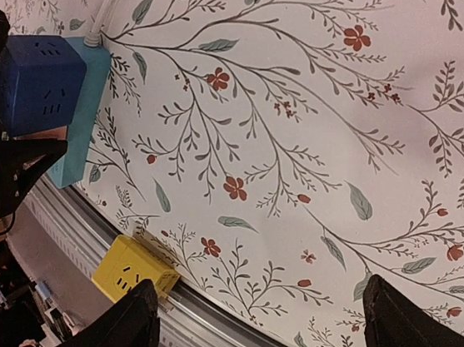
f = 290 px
Switching sharp focus from the dark blue cube-shaped plug to the teal power strip, should the focus distance move nearer or farther? farther
Which answer, left or right, is the true side of the gripper where the teal power strip sits in the camera view? left
Which half of the photo should I crop off to remove the teal power strip, right or left? left
Would a rule saying the gripper must be to the left of the dark blue cube-shaped plug, in the camera's view, be satisfied? no
Would you agree or disagree that, from the camera's view, the dark blue cube-shaped plug is not on the gripper's left? disagree
